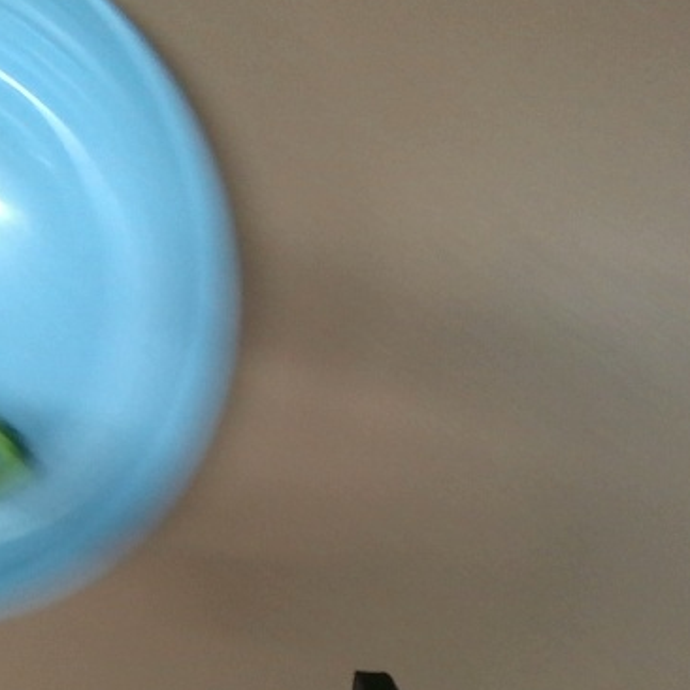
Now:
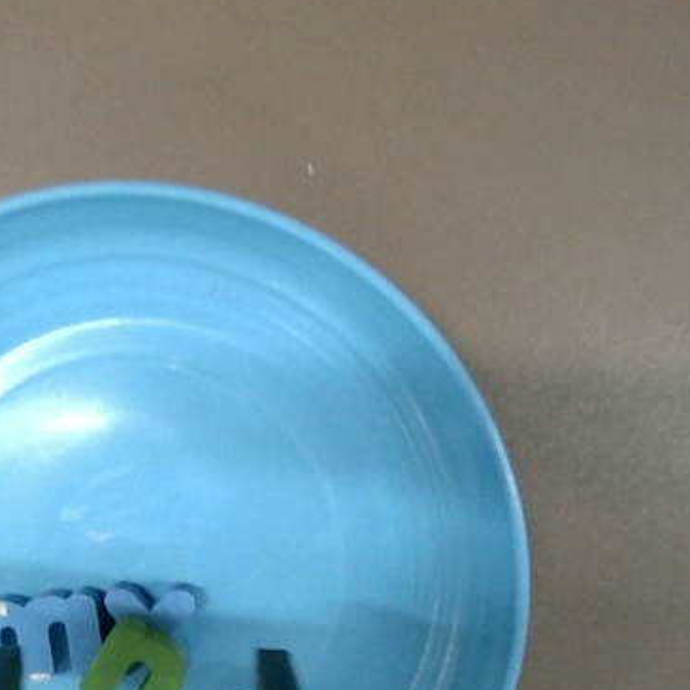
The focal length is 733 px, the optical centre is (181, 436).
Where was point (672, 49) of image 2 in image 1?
out of view
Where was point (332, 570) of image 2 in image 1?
[77, 307]
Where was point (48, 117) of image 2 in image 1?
out of view
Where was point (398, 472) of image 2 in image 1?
[141, 220]
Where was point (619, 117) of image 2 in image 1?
out of view
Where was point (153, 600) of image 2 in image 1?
out of view
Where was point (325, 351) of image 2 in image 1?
[83, 90]
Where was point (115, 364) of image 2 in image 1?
out of view
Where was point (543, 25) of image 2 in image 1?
out of view
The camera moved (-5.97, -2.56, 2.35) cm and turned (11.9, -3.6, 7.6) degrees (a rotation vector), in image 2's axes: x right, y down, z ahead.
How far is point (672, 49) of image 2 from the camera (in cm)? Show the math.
Same point in image 1: out of view, so can't triangulate
Depth by eye ≈ 18.9 cm
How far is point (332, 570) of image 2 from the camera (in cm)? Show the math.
Same point in image 1: (77, 307)
Lens distortion: small
Without the rotation = (77, 307) rotated by (-11.9, 3.6, -7.6) degrees = (119, 472)
Disparity in x = 119 - 332 = -213 px
Pixels from centre = 119 - 181 = -62 px
Depth = (focal length · move right - pixels from centre · move ahead) / disparity = (733 · (-5.97) - (-62) · 2.35) / (-213) = (-4376.01 - (-145.7)) / (-213) = -4230.31 / (-213) = 19.9 cm
